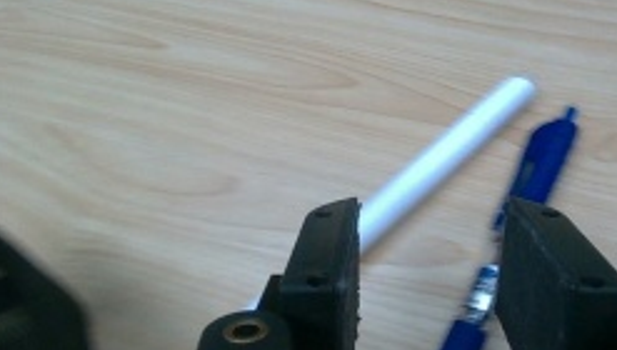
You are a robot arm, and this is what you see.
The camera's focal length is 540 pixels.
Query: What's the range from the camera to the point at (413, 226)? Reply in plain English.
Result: It's roughly 188 millimetres from the lens.
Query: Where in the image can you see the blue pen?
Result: (473, 336)
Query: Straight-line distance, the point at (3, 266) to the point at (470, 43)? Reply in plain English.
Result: Close to 189 millimetres.
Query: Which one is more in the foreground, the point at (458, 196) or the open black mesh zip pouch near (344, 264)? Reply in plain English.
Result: I can't answer that: there isn't an open black mesh zip pouch in the photo.
